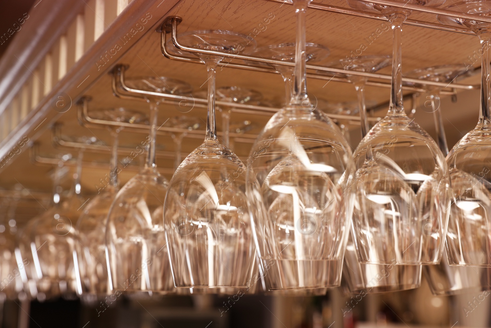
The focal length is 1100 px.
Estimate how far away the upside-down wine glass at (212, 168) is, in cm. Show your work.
Opposite edges: (209, 30), (209, 288)
Physical size ≈ 18.5 cm
Size in the image = 288 - 30 = 258 px
Distance = focal length * physical size / size in the image = 1100 * 18.5 / 258 = 78.9 cm
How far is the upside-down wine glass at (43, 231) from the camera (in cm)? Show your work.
Opposite edges: (61, 160), (66, 294)
Physical size ≈ 18.1 cm
Size in the image = sqrt((66 - 61)^2 + (294 - 160)^2) = 134 px
Distance = focal length * physical size / size in the image = 1100 * 18.1 / 134 = 148.6 cm
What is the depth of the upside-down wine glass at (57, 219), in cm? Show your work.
Opposite edges: (62, 156), (67, 295)
Physical size ≈ 16.9 cm
Size in the image = sqrt((67 - 62)^2 + (295 - 156)^2) = 139 px
Distance = focal length * physical size / size in the image = 1100 * 16.9 / 139 = 133.7 cm
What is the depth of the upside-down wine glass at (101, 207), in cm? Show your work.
Opposite edges: (118, 108), (102, 296)
Physical size ≈ 18.3 cm
Size in the image = sqrt((118 - 102)^2 + (296 - 108)^2) = 189 px
Distance = focal length * physical size / size in the image = 1100 * 18.3 / 189 = 106.5 cm
